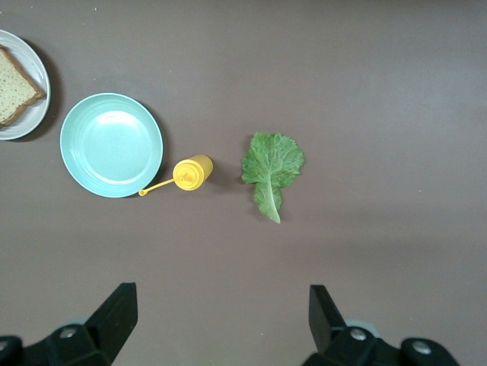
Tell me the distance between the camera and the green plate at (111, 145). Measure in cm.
approximately 57.8 cm
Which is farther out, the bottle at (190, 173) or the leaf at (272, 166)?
the leaf
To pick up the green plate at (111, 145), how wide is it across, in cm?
approximately 20.0 cm
